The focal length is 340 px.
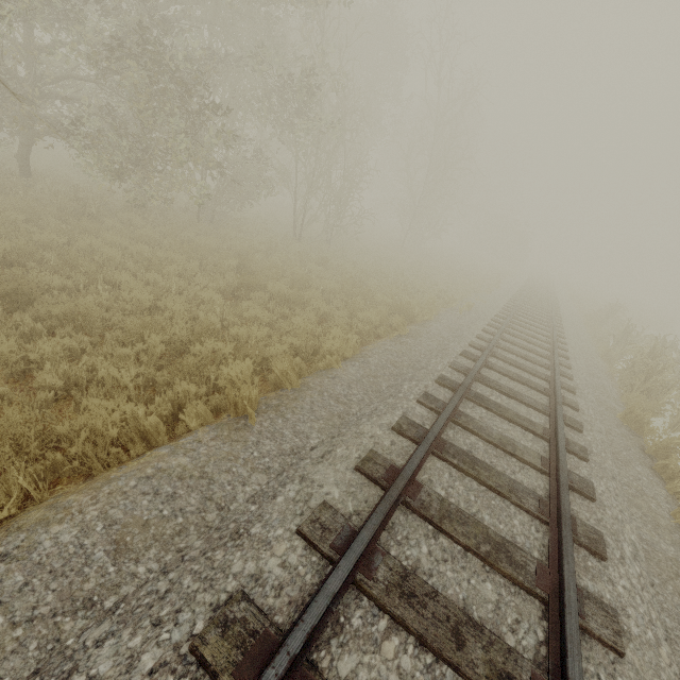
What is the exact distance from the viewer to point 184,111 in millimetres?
10594

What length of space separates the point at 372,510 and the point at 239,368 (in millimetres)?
2596

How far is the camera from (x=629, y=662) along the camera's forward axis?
2613mm

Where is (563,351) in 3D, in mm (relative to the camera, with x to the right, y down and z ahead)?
(7179, 358, 10914)

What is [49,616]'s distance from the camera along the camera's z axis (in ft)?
6.64

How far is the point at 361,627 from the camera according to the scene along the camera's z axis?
2311mm

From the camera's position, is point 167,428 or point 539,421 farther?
point 539,421

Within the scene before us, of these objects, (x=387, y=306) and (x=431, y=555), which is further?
(x=387, y=306)

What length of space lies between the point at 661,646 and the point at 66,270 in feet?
32.3

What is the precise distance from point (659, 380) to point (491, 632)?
33.8 feet

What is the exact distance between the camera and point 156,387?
4.74 meters

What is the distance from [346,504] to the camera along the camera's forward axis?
318 centimetres

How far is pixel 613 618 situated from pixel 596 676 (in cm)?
59

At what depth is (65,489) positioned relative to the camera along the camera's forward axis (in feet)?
10.3

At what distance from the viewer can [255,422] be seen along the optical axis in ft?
13.3

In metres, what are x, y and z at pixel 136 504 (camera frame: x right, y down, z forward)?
(-1.66, 1.34, 2.78)

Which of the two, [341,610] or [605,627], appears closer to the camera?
[341,610]

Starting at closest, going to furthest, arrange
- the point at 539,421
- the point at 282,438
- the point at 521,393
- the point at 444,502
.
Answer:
the point at 444,502 → the point at 282,438 → the point at 539,421 → the point at 521,393

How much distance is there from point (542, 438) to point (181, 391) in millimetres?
5368

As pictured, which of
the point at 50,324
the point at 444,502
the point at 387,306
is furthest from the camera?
the point at 387,306

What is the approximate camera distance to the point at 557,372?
311 inches

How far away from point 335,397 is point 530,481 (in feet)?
8.99

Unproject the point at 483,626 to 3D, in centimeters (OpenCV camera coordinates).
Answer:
(105, 210, 249)
